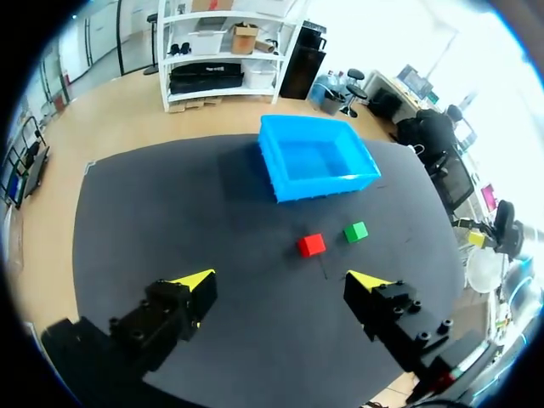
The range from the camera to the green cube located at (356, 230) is 0.31 m.
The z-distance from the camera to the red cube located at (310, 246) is 0.27 m.
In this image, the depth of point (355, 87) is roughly 1.77 m.
